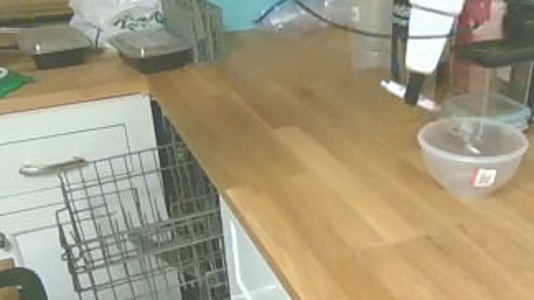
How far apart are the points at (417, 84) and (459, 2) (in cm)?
17.8
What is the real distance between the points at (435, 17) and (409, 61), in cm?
6.2
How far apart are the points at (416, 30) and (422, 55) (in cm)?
3.2
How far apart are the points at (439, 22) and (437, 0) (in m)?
0.025
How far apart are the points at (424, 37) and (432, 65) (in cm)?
3.7
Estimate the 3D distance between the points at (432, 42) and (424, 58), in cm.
2.3
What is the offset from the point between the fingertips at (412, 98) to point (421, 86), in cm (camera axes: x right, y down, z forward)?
0.9, -1.2, -2.8
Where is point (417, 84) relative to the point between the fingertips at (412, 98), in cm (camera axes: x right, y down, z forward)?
0.4, -1.4, -2.9
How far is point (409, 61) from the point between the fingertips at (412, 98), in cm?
15.0
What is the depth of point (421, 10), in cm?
76.9
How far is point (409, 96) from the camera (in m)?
0.934
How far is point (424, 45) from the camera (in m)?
0.779
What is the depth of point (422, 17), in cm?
76.7
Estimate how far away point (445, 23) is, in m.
0.766
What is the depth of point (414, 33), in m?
0.775
